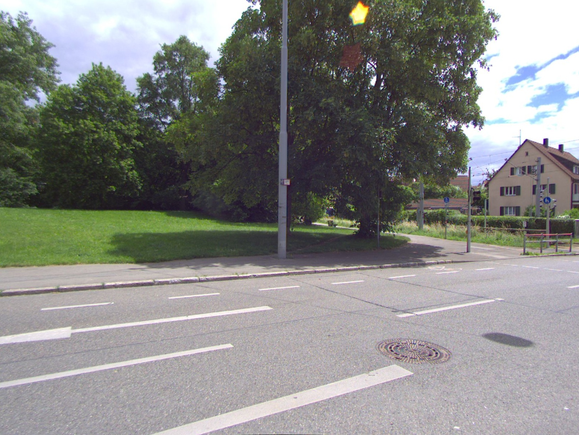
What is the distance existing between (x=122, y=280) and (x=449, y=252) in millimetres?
13199

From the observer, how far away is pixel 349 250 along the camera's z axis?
1484 centimetres

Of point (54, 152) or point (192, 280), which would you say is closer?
point (192, 280)

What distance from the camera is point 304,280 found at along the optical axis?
348 inches

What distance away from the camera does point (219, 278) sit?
8.81 meters

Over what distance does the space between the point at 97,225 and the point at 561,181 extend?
55.4 meters

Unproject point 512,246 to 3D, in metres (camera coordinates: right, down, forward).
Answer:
(12.18, 1.52, 19.61)

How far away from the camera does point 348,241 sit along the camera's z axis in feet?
57.2

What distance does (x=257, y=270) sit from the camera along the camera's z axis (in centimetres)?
959

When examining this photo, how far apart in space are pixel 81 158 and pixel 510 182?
56.5 meters

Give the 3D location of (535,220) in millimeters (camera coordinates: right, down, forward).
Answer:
(22551, 236, 32998)

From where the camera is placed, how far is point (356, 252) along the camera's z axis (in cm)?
1420

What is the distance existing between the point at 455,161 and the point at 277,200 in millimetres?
11298

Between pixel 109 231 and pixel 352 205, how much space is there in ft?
37.8

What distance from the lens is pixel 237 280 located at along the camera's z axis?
8854 mm

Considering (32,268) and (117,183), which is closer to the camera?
(32,268)

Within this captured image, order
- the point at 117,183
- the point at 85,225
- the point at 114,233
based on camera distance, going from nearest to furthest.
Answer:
the point at 114,233
the point at 85,225
the point at 117,183

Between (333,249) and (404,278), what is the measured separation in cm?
566

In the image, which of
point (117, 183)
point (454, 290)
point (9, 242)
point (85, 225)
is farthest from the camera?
point (117, 183)

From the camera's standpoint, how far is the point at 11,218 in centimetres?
2103

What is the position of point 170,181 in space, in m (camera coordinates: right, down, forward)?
(-15.04, -4.42, 44.80)

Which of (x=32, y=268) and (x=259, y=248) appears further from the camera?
(x=259, y=248)

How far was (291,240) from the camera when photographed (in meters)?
16.7
